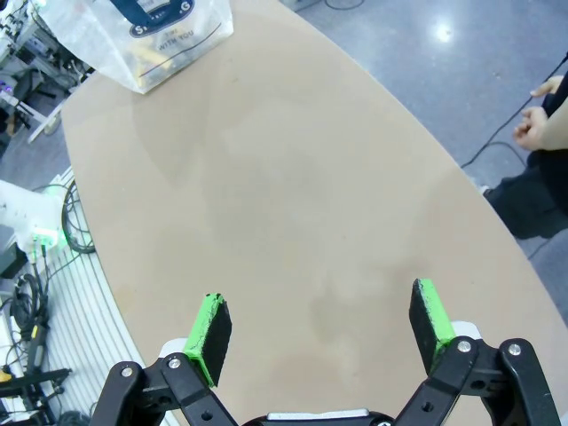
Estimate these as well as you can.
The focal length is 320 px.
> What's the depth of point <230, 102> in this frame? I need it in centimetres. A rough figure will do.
Approx. 59cm.
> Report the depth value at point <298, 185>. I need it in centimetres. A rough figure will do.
Approx. 51cm.
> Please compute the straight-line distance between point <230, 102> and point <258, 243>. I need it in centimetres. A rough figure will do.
Approx. 29cm.
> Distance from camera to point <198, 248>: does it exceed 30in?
No.
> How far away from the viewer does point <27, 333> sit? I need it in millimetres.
Approx. 762mm.
